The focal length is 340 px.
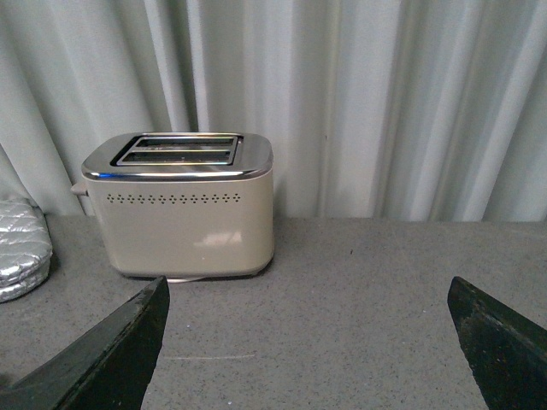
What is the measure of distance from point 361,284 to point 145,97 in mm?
474

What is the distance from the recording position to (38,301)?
1.563 ft

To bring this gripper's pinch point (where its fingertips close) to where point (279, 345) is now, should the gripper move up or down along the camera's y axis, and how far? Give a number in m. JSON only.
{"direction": "down", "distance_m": 0.143}

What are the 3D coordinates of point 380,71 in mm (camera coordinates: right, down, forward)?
(165, -214, 525)

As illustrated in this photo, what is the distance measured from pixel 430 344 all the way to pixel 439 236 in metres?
0.259

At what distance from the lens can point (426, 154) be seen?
60.2cm

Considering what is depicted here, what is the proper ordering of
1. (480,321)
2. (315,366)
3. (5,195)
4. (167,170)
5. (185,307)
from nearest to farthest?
1. (480,321)
2. (315,366)
3. (167,170)
4. (185,307)
5. (5,195)

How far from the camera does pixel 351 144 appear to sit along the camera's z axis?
61.5 cm

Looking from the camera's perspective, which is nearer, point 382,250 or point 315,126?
point 382,250

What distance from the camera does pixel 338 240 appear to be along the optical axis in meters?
0.605

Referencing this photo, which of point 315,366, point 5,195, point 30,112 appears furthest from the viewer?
point 5,195

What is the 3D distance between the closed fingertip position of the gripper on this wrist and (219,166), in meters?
0.344

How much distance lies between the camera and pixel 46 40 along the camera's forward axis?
0.540m

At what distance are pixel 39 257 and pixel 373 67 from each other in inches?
22.74

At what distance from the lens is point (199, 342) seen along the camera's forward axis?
0.417 m

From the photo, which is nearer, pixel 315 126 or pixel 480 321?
pixel 480 321

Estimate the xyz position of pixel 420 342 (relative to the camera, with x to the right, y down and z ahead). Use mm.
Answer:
(180, 164, 416)

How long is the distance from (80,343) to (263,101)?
578 mm

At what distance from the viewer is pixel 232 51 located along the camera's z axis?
571 mm

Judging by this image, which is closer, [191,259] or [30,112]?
[191,259]

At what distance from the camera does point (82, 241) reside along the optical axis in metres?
0.603

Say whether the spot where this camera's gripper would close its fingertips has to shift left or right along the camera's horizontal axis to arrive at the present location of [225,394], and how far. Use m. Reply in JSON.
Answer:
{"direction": "left", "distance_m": 0.060}

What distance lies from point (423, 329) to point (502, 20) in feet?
1.528

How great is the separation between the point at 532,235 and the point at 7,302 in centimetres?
86.5

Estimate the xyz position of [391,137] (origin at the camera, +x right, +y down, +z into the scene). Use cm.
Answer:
(21.1, -13.0, 60.9)

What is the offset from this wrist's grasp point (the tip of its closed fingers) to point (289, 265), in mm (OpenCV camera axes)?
(16, 67, 444)

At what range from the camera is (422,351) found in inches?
15.91
